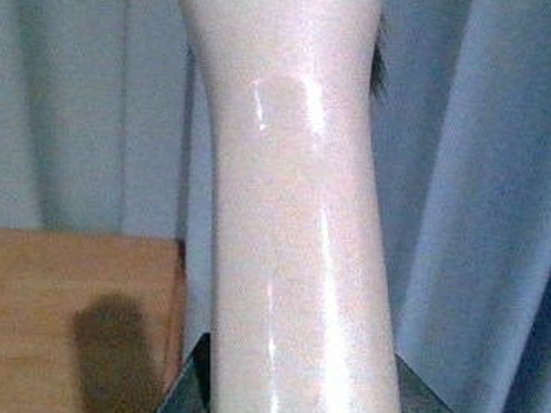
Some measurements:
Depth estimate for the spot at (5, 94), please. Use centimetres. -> 65.2 cm
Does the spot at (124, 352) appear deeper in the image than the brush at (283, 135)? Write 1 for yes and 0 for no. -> 1
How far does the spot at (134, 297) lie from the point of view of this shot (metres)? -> 0.649 m
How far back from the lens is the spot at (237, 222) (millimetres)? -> 84 mm
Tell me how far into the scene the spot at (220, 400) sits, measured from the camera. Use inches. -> 3.1 in
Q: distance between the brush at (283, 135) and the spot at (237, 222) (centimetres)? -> 1.3 cm
